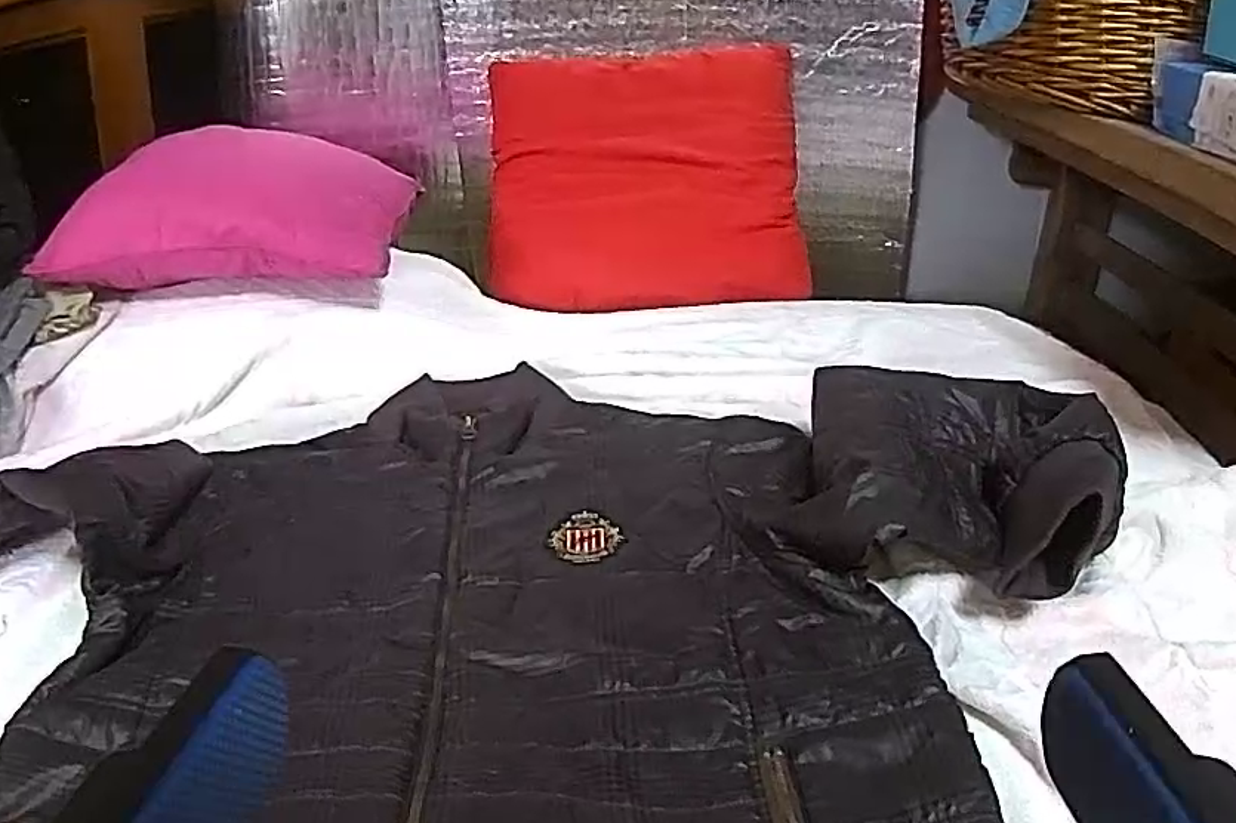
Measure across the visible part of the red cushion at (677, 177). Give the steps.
Real size ≈ 41.0 cm
Edges: (488, 189), (798, 171)
Size in the image = √((798 - 488)² + (189 - 171)²) = 311 px
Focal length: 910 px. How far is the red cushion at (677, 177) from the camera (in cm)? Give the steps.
Depth = focal length · real size / size in the image = 910 · 41.0 / 311 = 120.0 cm
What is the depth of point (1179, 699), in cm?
44.5
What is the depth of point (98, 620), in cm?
45.7
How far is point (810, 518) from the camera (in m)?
0.54
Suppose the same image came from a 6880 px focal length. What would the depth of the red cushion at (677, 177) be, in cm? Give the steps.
Depth = focal length · real size / size in the image = 6880 · 41.0 / 311 = 907.0 cm
